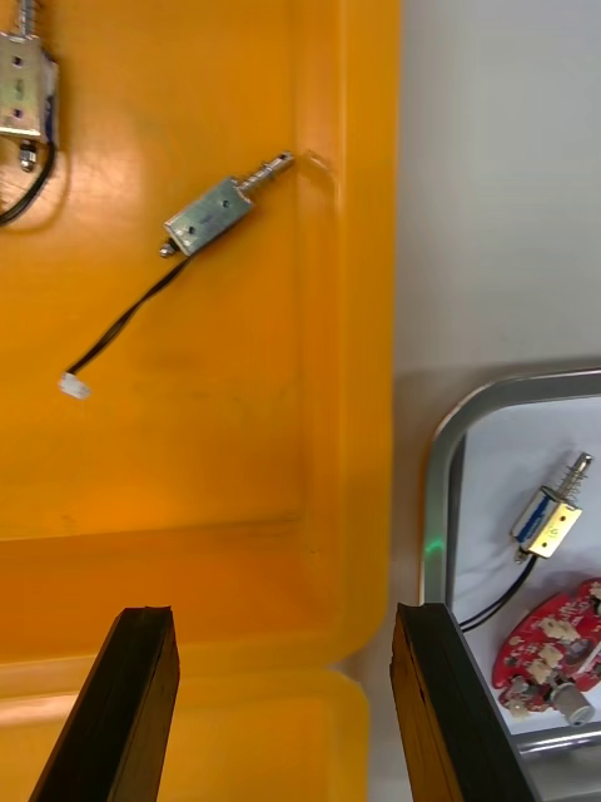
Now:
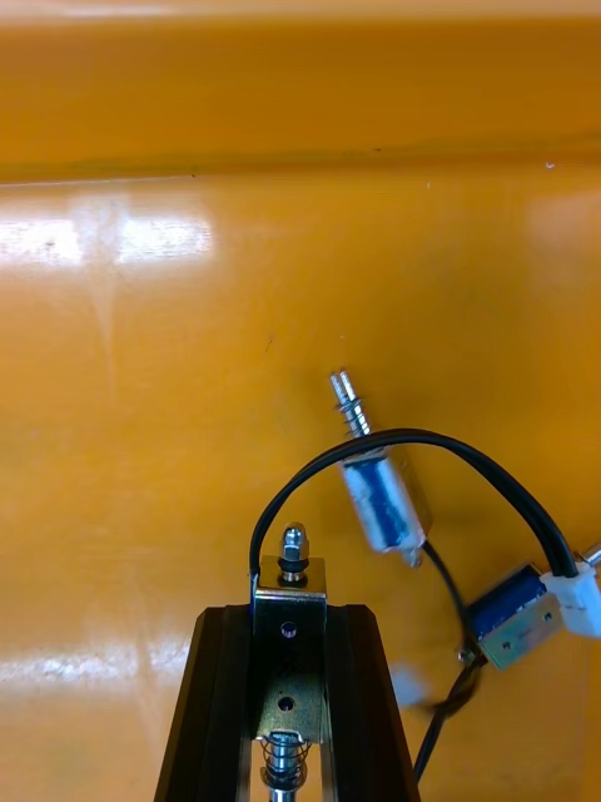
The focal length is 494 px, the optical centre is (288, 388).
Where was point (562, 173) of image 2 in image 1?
out of view
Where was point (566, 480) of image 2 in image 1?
[254, 98]
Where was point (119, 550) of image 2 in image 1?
out of view
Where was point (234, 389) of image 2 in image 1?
out of view
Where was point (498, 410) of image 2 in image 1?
[184, 21]
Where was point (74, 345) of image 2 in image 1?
out of view
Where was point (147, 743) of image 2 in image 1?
out of view
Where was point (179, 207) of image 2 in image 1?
out of view
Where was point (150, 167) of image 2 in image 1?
out of view
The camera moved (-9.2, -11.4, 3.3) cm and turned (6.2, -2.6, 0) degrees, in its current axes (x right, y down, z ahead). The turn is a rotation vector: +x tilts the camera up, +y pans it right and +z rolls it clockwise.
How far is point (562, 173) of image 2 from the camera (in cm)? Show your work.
In image 1: out of view, so can't triangulate
Estimated depth ~ 13.5 cm
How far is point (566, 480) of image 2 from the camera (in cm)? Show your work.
In image 1: (254, 98)
Lens distortion: small
With the camera's turn undone = (254, 98) rotated by (-6.2, 2.6, 0) degrees = (278, 166)
Disparity in y = 166 - 480 = -314 px
Pixels from centre = 166 - 388 = -222 px
Depth = (focal length * move down - pixels from centre * move ahead) / disparity = (494 * (-11.4) - (-222) * 3.3) / (-314) = (-5631.6 - (-732.6)) / (-314) = -4899 / (-314) = 15.6 cm
